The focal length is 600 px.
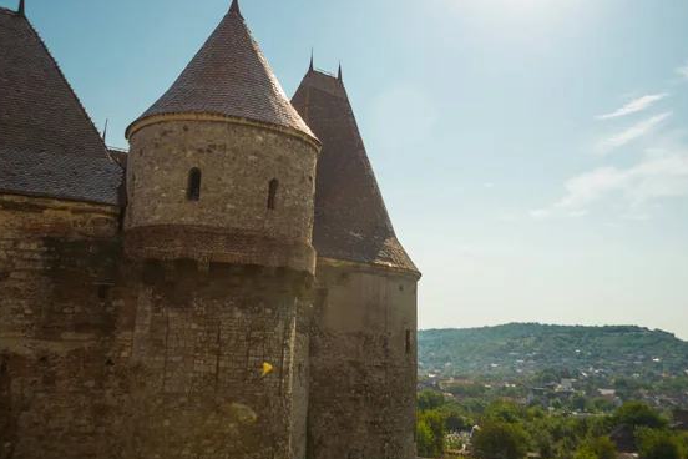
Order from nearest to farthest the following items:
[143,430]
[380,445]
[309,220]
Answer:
1. [143,430]
2. [309,220]
3. [380,445]

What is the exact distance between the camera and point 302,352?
16427 millimetres

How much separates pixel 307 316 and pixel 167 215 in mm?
5995

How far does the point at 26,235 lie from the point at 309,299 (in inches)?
305

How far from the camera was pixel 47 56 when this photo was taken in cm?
1605

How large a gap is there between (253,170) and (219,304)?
2.95 meters

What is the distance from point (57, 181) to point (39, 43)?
543cm

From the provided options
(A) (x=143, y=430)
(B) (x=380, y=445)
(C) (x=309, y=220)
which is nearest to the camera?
(A) (x=143, y=430)

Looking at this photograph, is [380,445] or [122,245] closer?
[122,245]

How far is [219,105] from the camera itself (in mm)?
13005

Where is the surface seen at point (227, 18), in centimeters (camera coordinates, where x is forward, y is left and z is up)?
(1560, 305, 554)

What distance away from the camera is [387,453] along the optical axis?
17978 mm

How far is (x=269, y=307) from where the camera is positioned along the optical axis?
1284cm

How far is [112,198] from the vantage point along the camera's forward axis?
44.2ft

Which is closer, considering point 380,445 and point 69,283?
point 69,283

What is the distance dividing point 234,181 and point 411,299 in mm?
9633

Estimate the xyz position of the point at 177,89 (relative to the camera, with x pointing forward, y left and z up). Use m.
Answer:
(13.80, 3.86, 3.25)

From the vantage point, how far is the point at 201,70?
14089 mm

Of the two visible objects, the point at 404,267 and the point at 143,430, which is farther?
the point at 404,267

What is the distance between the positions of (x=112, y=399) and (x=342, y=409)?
7094 millimetres

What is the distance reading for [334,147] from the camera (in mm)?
21314

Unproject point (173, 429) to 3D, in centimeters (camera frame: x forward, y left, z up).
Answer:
(1173, 335, -393)

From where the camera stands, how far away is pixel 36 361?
1215 centimetres
